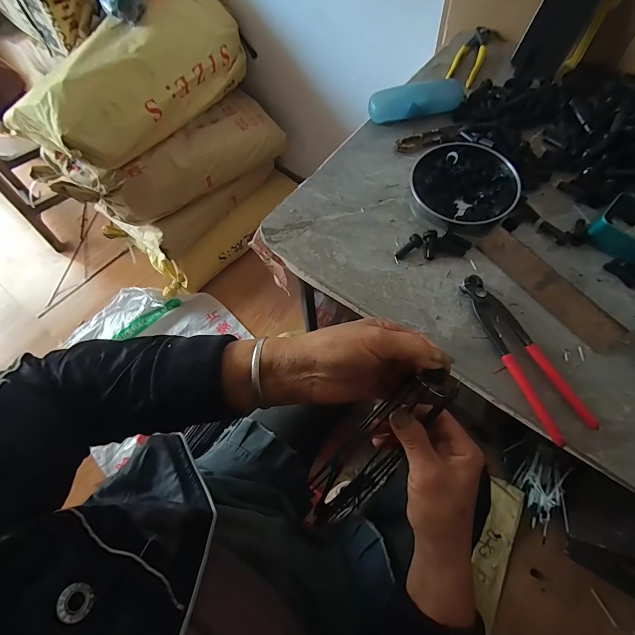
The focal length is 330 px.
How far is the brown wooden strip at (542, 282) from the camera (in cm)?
38.7
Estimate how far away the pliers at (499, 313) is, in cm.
36.4
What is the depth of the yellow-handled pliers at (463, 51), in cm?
58.8
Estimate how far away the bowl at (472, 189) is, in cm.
45.0
